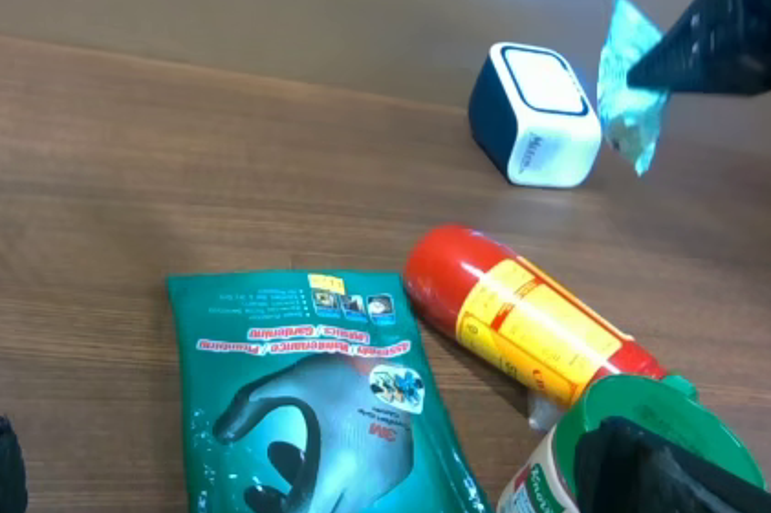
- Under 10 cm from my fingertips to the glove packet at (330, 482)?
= no
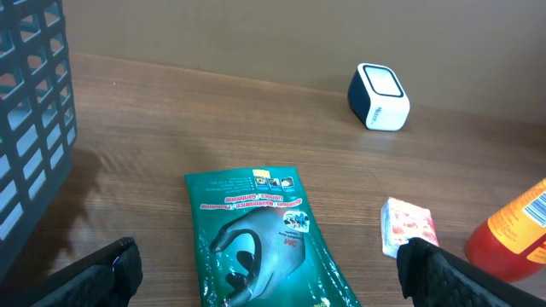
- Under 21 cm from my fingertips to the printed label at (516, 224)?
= no
